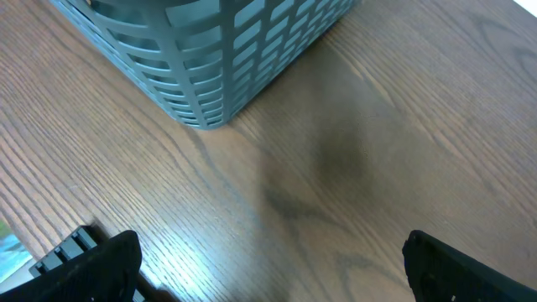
Prompt: In the eye-in-hand camera, how far vertically is the basket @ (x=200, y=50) from the gripper's approach line?
Response: Up: 5.5 centimeters.

Prompt: how far is the basket in front of gripper along the direction its pointing
Response: ~9.7 centimeters.

Prompt: Sideways adjustment for the basket?
Response: Left: 4.1 centimeters.

